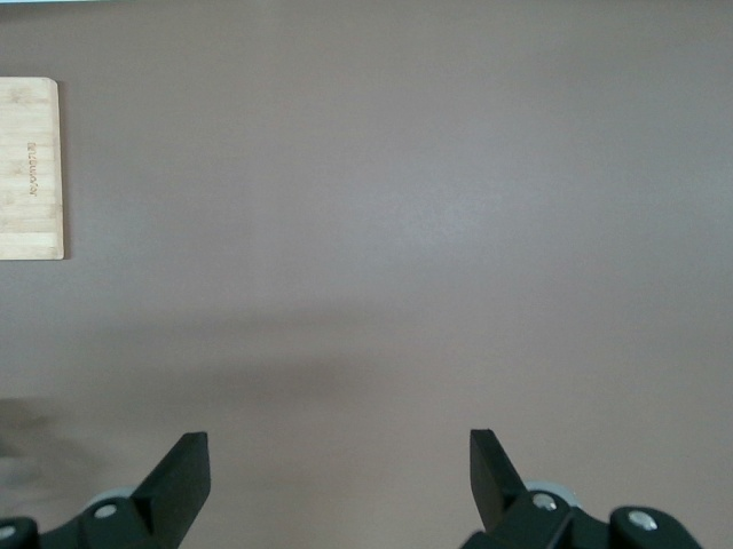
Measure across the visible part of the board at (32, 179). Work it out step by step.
Real span ≈ 23.7 cm
Opposite edges: (32, 78), (32, 259)
Span in pixels = 259 − 78 = 181 px
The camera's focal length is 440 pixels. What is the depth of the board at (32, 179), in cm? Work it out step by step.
Depth = focal length × real span / span in pixels = 440 × 23.7 / 181 = 57.6 cm
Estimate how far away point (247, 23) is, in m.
0.588
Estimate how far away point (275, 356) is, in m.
0.610
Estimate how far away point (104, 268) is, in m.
0.604
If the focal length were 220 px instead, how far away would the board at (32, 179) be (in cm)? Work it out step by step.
Depth = focal length × real span / span in pixels = 220 × 23.7 / 181 = 28.8 cm
